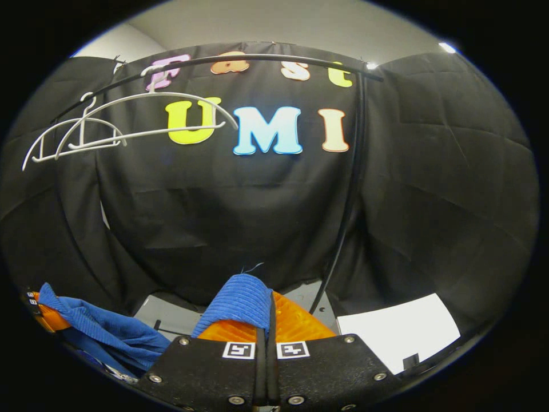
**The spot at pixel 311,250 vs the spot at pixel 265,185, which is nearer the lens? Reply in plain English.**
That's the spot at pixel 265,185.

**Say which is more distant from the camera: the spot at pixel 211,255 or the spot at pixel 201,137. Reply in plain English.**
The spot at pixel 211,255 is the more distant one.

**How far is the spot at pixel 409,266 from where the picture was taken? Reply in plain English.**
Its depth is about 26.6 inches.

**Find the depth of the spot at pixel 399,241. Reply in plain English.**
The depth is 29.8 inches.

